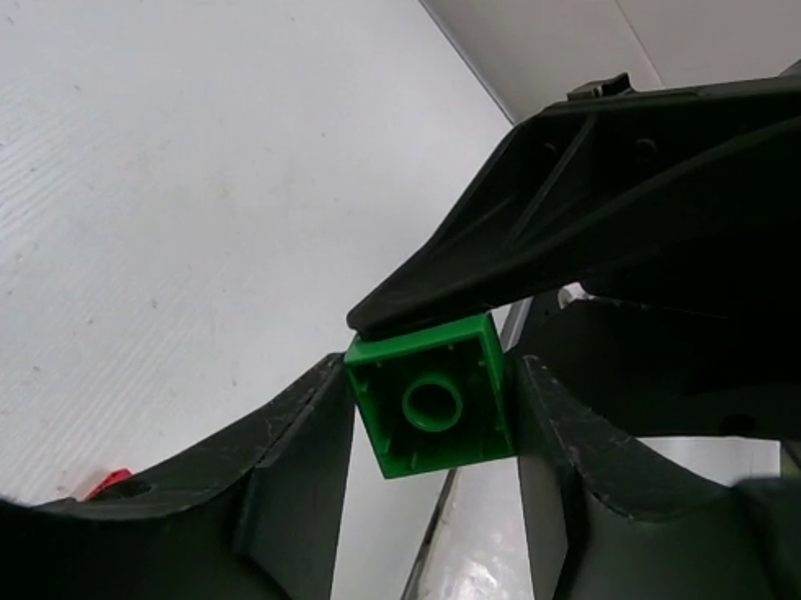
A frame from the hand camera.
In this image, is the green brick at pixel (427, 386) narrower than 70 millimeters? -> Yes
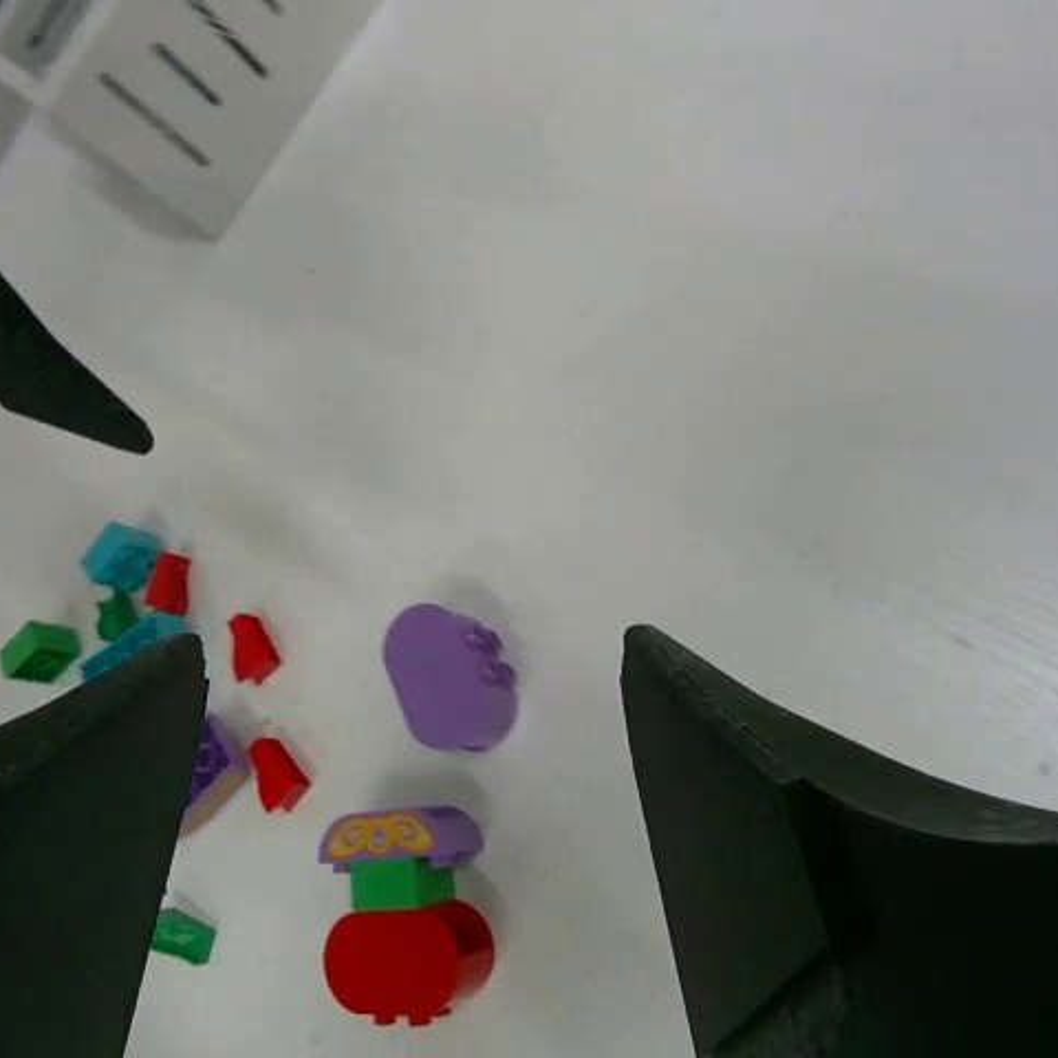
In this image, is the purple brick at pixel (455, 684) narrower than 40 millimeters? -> No
